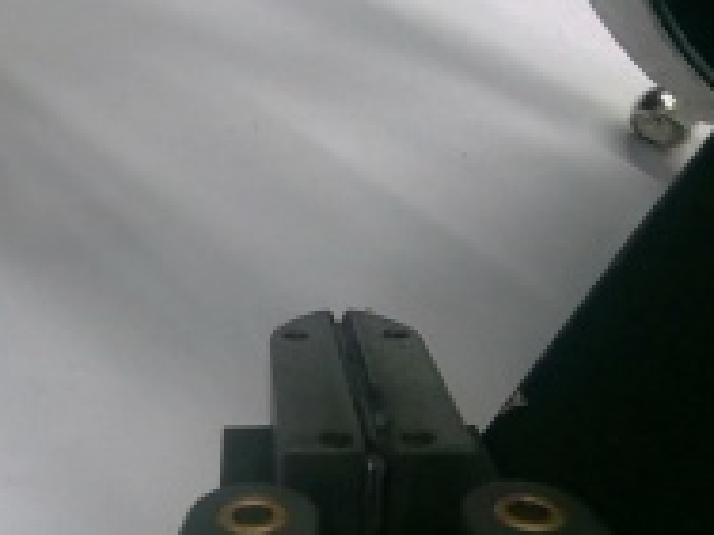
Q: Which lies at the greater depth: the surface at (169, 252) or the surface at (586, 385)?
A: The surface at (169, 252)
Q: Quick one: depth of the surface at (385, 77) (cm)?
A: 17.9 cm
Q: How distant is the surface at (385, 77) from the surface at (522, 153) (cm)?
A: 3.3 cm
